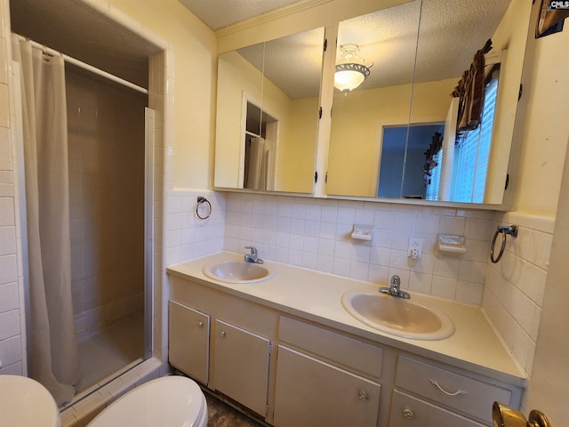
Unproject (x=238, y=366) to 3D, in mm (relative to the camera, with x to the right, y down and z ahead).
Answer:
(-253, 848, 1286)

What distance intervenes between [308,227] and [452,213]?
0.82 metres

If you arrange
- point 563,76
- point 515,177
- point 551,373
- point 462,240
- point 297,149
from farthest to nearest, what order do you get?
point 297,149, point 462,240, point 515,177, point 563,76, point 551,373

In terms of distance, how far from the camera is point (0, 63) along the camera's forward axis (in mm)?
863

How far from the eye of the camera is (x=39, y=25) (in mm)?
1194

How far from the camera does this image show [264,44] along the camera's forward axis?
4.99 ft

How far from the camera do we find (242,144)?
1.68 meters

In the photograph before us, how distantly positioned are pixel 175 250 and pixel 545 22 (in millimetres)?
1776

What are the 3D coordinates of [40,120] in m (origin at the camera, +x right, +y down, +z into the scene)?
(-1.20, -0.46, 1.14)

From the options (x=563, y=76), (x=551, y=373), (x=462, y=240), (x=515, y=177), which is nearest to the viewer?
(x=551, y=373)

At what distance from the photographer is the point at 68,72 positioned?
1.72 m

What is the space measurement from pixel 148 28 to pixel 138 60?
0.29 metres

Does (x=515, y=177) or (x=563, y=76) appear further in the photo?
(x=515, y=177)

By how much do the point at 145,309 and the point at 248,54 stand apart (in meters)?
1.85

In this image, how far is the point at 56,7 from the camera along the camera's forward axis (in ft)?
3.48

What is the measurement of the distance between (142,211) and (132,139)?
68cm

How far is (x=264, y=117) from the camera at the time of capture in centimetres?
159

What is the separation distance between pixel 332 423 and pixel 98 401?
121 centimetres

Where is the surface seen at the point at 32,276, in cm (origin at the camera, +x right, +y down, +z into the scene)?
(-118, 29, 109)

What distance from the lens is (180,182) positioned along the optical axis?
1.55 metres

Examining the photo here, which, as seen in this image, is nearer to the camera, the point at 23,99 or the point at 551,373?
the point at 551,373

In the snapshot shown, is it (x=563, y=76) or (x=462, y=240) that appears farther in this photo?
(x=462, y=240)

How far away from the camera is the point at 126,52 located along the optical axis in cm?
140
